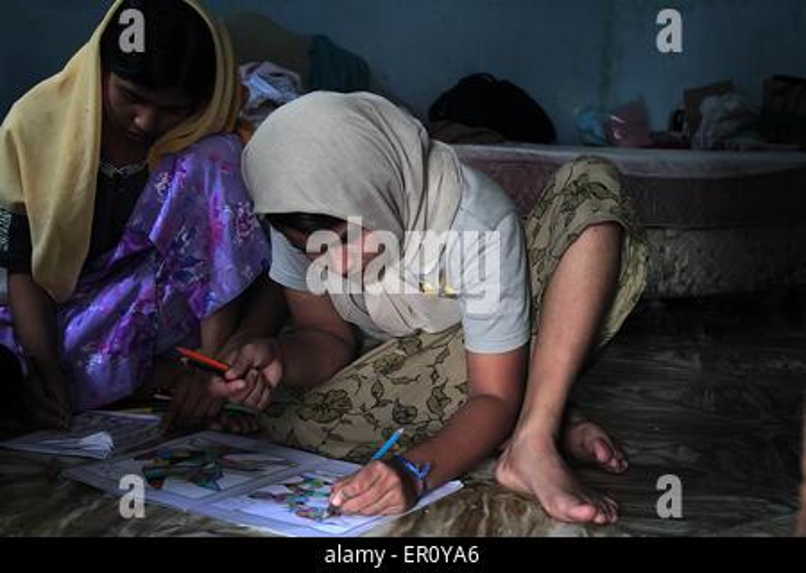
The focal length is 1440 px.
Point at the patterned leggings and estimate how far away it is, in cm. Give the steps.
Pixel: (441, 359)
Opposite edges: (301, 448), (631, 205)
Apparent span = sqrt((631 - 301)**2 + (448 - 205)**2) = 410 px
Physical span ~ 61.6 cm
Depth = focal length * physical span / apparent span = 1440 * 61.6 / 410 = 216.4 cm
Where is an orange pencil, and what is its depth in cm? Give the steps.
Pixel: (205, 360)
Opposite edges: (176, 350), (228, 371)
Apparent span = sqrt((228 - 176)**2 + (371 - 350)**2) = 56 px
Physical span ~ 7.7 cm
Depth = focal length * physical span / apparent span = 1440 * 7.7 / 56 = 198.0 cm
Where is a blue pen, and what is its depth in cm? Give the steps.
Pixel: (375, 459)
Opposite edges: (325, 518), (402, 428)
Apparent span = sqrt((402 - 325)**2 + (518 - 428)**2) = 118 px
Physical span ~ 15.3 cm
Depth = focal length * physical span / apparent span = 1440 * 15.3 / 118 = 186.7 cm
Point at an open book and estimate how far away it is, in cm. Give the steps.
Pixel: (240, 482)
Opposite edges: (68, 471), (455, 489)
Apparent span = sqrt((455 - 68)**2 + (489 - 471)**2) = 387 px
Physical span ~ 53.4 cm
Depth = focal length * physical span / apparent span = 1440 * 53.4 / 387 = 198.7 cm
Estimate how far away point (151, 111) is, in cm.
218.9
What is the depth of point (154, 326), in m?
2.400
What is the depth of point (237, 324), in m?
2.414
